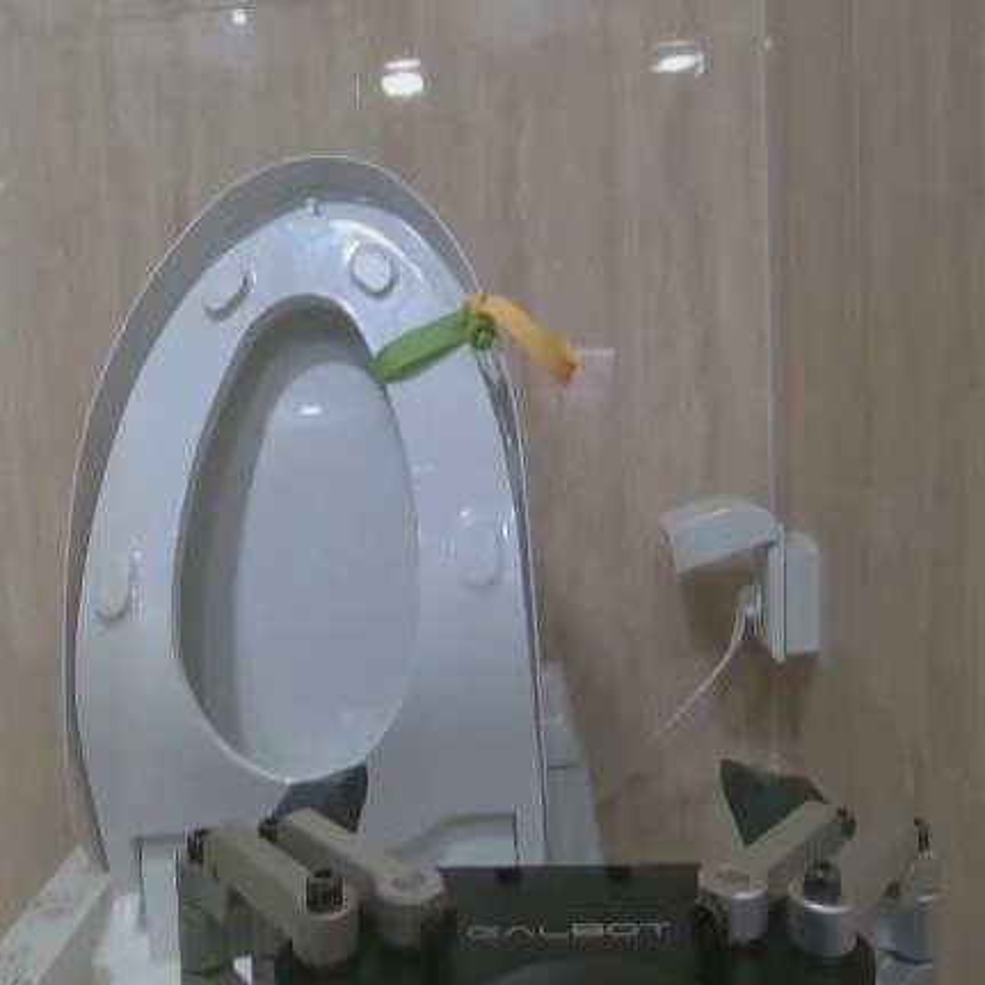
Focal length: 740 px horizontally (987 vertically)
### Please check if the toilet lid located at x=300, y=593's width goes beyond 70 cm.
No

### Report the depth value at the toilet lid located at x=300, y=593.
648 mm

